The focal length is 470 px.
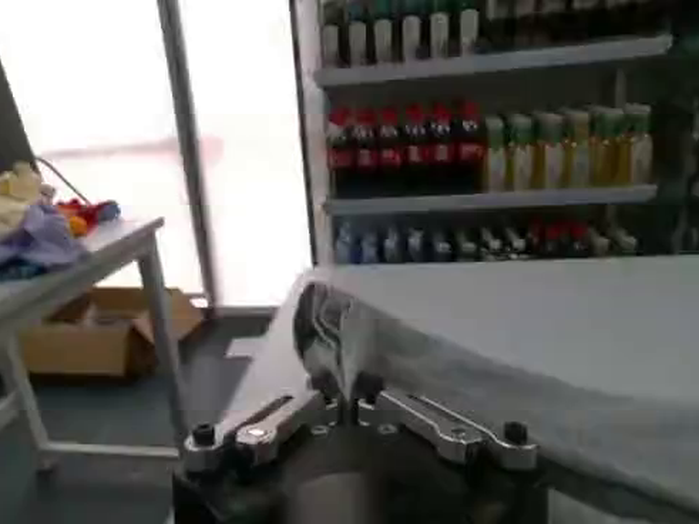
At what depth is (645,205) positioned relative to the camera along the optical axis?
1.335 meters

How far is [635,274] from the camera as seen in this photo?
55.6 centimetres

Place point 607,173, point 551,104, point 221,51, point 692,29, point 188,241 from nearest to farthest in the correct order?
1. point 692,29
2. point 607,173
3. point 551,104
4. point 221,51
5. point 188,241

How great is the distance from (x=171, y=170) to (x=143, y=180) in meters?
0.151

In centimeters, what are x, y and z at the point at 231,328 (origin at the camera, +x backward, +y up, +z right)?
(-211.9, -30.3, -54.4)

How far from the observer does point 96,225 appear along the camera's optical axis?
100.9cm

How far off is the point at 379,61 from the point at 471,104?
0.285 m

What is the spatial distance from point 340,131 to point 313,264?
382 millimetres

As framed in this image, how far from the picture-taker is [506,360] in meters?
0.399

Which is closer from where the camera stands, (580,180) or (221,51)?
(580,180)

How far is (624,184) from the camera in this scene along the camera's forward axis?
1293mm

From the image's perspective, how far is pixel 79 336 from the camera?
1.699 m

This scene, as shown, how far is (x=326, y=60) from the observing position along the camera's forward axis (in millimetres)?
1292

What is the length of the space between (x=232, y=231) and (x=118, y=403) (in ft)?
2.774

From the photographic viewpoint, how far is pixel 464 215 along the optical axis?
154.3cm

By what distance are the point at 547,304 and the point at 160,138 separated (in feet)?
6.255

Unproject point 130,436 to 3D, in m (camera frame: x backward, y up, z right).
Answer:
(-1.441, -0.557, -0.701)

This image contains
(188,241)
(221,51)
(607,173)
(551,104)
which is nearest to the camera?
(607,173)

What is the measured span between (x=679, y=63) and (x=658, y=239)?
1.419ft

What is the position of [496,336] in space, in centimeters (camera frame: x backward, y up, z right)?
(-43.9, -6.8, 13.3)

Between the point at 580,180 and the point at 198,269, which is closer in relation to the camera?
the point at 580,180

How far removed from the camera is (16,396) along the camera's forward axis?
3.941ft

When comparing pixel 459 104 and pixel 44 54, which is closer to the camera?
pixel 459 104
